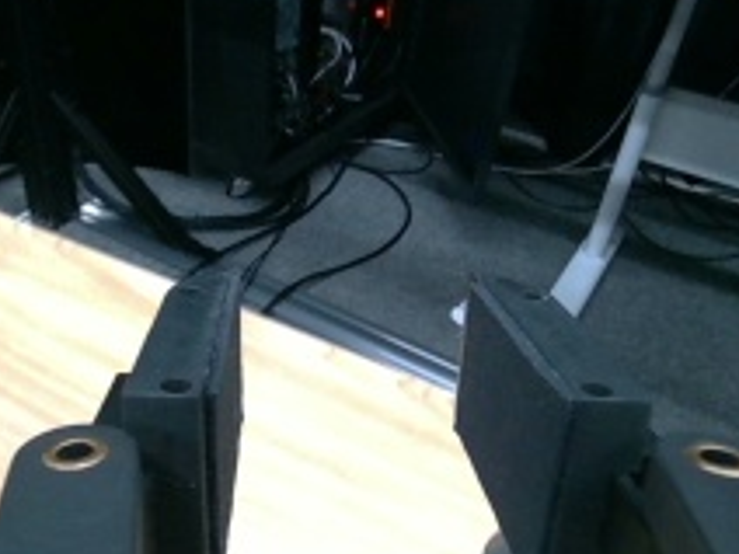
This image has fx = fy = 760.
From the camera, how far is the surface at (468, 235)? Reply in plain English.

The depth of the surface at (468, 235) is 169.0cm.

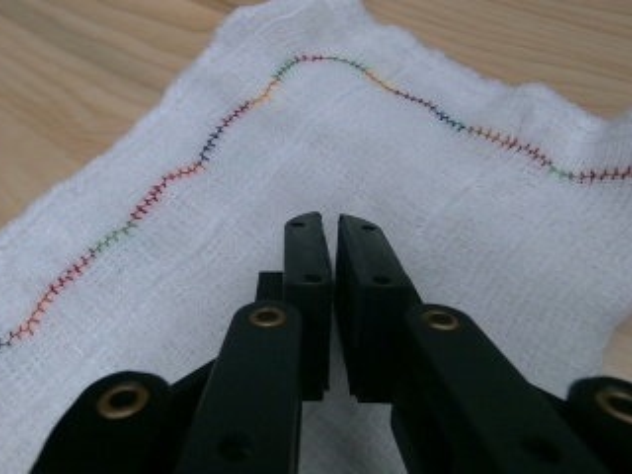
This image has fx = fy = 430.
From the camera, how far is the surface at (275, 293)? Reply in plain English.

The depth of the surface at (275, 293) is 8.5cm.

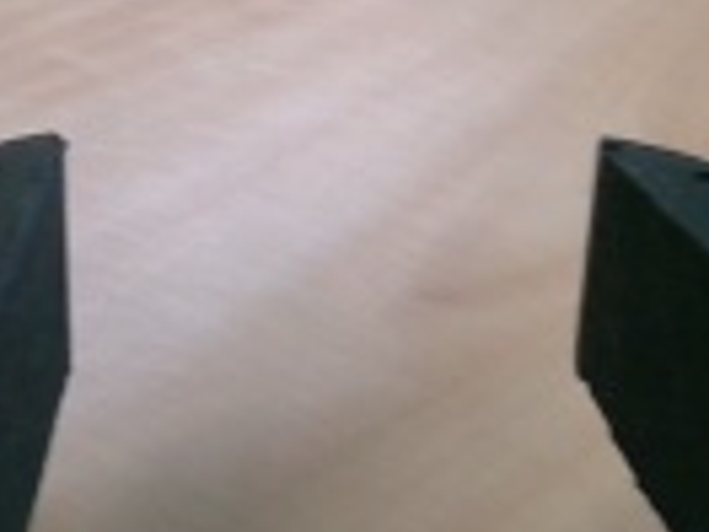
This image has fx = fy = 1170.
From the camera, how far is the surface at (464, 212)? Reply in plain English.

The depth of the surface at (464, 212) is 15.6cm.

